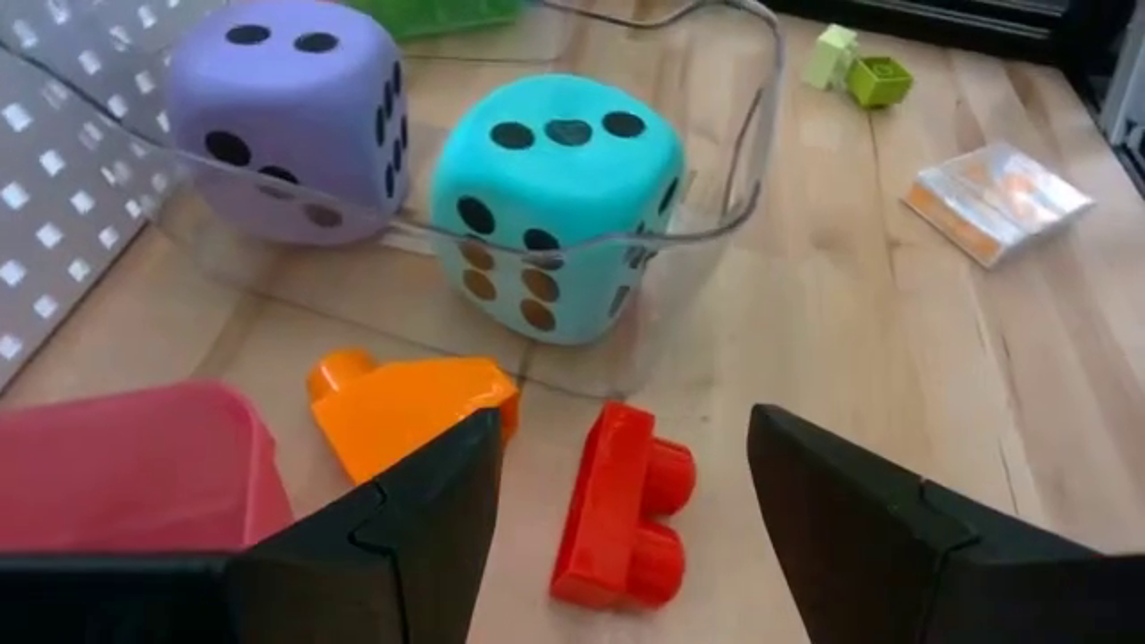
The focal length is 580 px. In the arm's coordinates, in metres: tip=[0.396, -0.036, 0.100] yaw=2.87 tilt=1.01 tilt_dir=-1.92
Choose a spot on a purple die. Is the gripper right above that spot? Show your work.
Purple die: at (288, 115)
Spot straight below the gripper: (580, 558)
Error right in the picture ≈ -0.115 m
Error up in the picture ≈ 0.145 m
Picture right, in the arm's axes = (cos(yaw), sin(yaw)) = (cos(2.87), sin(2.87)) = (-0.963, 0.268)
Picture up, in the arm's axes = (-sin(yaw), cos(yaw)) = (-0.268, -0.963)
Move = error right × picture right + error up × picture up = -0.115 × (-0.963, 0.268) + 0.145 × (-0.268, -0.963) = (0.072, -0.170) m
New position = tip + move = (0.396, -0.036) + (0.072, -0.170) = (0.468, -0.206) m
Distance to move = √(0.072² + (-0.170)²) = 0.185 m
Lined up (within 0.02 m)? 0.185 ≥ 0.02, so no
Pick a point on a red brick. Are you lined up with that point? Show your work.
Red brick: at (621, 507)
Spot straight below the gripper: (580, 558)
Error right in the picture ≈ 0.014 m
Error up in the picture ≈ 0.017 m
Picture right, in the arm's axes = (cos(yaw), sin(yaw)) = (cos(2.87), sin(2.87)) = (-0.963, 0.268)
Picture up, in the arm's axes = (-sin(yaw), cos(yaw)) = (-0.268, -0.963)
Move = error right × picture right + error up × picture up = 0.014 × (-0.963, 0.268) + 0.017 × (-0.268, -0.963) = (-0.018, -0.013) m
New position = tip + move = (0.396, -0.036) + (-0.018, -0.013) = (0.378, -0.049) m
Distance to move = √((-0.018)² + (-0.013)²) = 0.022 m
Lined up (within 0.02 m)? 0.022 ≥ 0.02, so no
